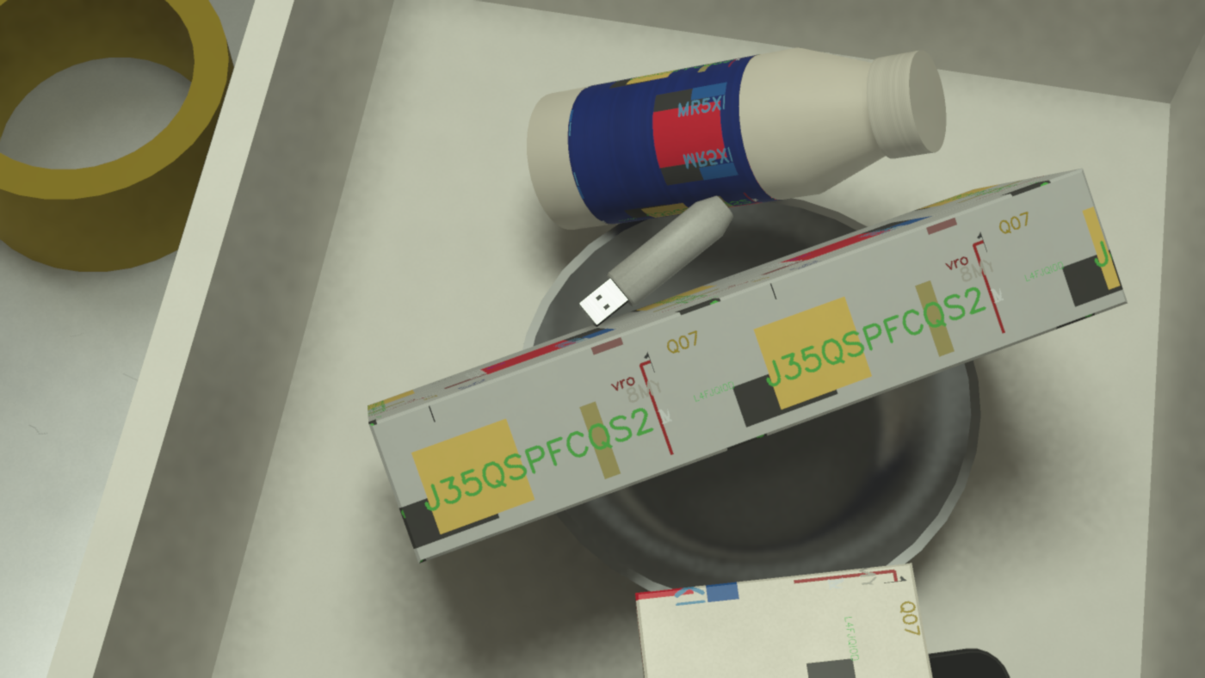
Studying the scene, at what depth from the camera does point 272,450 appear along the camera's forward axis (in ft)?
2.062

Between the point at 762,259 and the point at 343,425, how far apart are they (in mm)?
146

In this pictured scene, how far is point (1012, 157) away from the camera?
681 millimetres

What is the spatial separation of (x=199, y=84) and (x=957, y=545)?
0.933 ft

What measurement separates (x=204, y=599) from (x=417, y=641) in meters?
0.068

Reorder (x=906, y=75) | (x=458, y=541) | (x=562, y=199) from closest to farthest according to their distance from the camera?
(x=458, y=541)
(x=906, y=75)
(x=562, y=199)

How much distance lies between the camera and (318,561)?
2.010 feet

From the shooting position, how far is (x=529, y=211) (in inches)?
26.36

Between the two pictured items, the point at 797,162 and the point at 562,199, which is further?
the point at 562,199

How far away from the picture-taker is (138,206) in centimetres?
63.2

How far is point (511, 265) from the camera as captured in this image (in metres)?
0.660

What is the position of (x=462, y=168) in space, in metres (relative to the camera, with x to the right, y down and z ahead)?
(-0.048, -0.059, 0.677)

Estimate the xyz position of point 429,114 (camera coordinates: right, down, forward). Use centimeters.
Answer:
(-6.1, -7.9, 68.7)

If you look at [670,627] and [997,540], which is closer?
[670,627]

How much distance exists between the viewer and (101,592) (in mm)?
485

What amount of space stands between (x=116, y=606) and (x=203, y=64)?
0.220 meters

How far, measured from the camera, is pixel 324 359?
0.644 m
